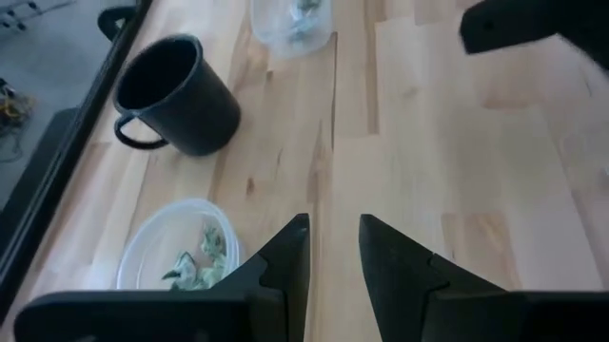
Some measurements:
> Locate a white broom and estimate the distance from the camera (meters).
I can't find the white broom in this picture.
